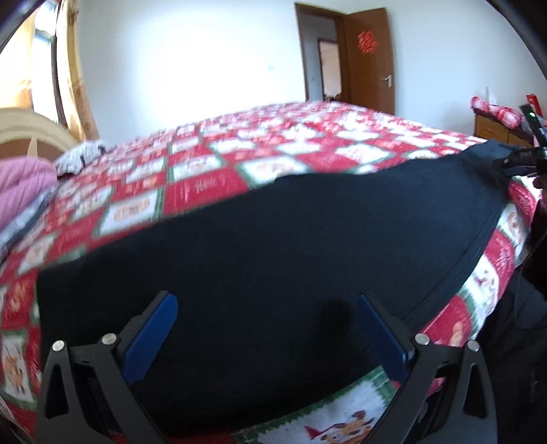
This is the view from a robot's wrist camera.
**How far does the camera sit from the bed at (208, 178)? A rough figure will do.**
I'd say 25 cm.

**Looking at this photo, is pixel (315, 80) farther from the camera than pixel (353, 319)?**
Yes.

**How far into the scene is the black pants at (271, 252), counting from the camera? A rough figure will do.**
It's about 13 cm away.

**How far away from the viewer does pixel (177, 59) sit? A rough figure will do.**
I'd estimate 143 cm.

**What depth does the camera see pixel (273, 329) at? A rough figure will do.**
The depth is 9 cm.

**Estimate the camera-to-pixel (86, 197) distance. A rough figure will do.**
That's 27 cm.

